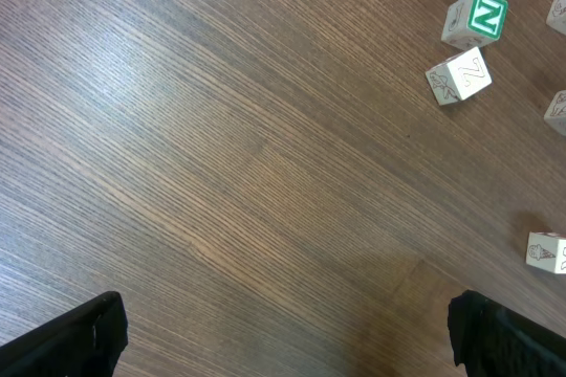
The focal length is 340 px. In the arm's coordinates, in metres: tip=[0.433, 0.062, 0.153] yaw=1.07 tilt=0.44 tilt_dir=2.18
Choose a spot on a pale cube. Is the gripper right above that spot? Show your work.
Pale cube: pixel (557, 250)
Spot straight below the gripper: (246, 220)
Offset right in the image ≈ 0.258 m
Offset up in the image ≈ -0.028 m
Image right, in the arm's axes = (cos(yaw), sin(yaw)) = (cos(1.07), sin(1.07)) = (0.480, 0.877)
Image up, in the arm's axes = (-sin(yaw), cos(yaw)) = (-0.877, 0.480)
Move = offset right × image right + offset up × image up = 0.258 × (0.480, 0.877) + (-0.028) × (-0.877, 0.480) = (0.148, 0.213) m
Goal = tip + move = (0.433, 0.062) + (0.148, 0.213) = (0.581, 0.275) m
Distance to move = √(0.148² + 0.213²) = 0.259 m
Lined up (within 0.02 m)? 0.259 ≥ 0.02, so no
